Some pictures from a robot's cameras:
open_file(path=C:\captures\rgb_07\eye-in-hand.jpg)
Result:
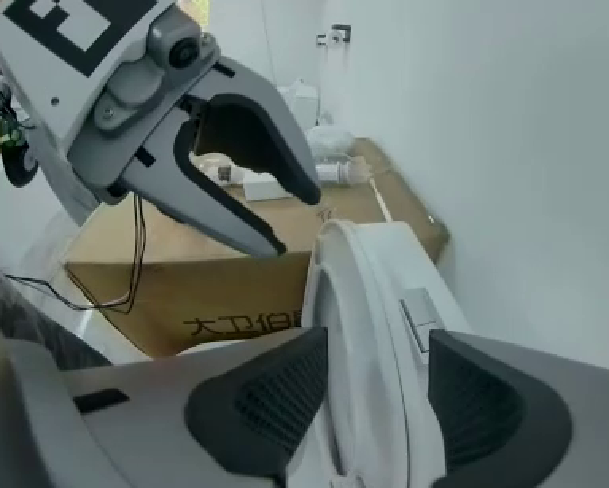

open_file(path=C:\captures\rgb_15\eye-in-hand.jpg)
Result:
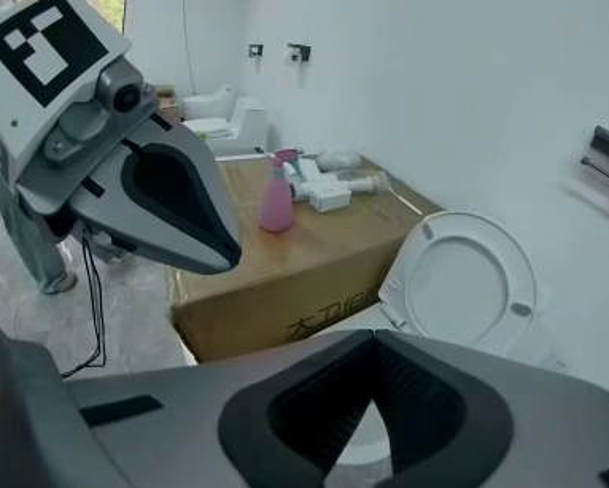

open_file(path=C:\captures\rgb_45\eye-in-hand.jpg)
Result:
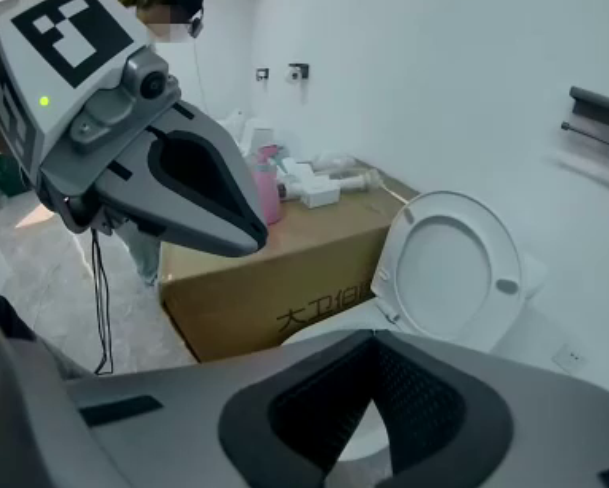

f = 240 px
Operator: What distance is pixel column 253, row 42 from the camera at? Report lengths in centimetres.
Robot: 271.1
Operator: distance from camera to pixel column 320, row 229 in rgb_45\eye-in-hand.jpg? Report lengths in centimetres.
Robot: 62.7
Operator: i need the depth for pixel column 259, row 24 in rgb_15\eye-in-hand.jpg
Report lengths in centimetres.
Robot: 201.1
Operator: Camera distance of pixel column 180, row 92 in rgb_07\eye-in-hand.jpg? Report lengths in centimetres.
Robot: 12.1
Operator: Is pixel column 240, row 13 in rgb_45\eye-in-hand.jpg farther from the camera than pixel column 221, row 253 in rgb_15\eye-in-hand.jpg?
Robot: Yes.
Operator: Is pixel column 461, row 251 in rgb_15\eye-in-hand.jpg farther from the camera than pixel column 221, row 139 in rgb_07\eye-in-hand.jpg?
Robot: Yes.
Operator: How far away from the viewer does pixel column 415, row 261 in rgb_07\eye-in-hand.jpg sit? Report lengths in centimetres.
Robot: 29.8
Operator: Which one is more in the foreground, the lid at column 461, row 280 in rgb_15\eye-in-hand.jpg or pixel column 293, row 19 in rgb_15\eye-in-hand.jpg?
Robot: lid at column 461, row 280 in rgb_15\eye-in-hand.jpg
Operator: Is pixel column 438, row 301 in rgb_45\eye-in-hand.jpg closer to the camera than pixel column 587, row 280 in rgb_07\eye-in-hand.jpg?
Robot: No.
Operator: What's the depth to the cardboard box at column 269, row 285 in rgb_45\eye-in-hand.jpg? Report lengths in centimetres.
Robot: 57.7
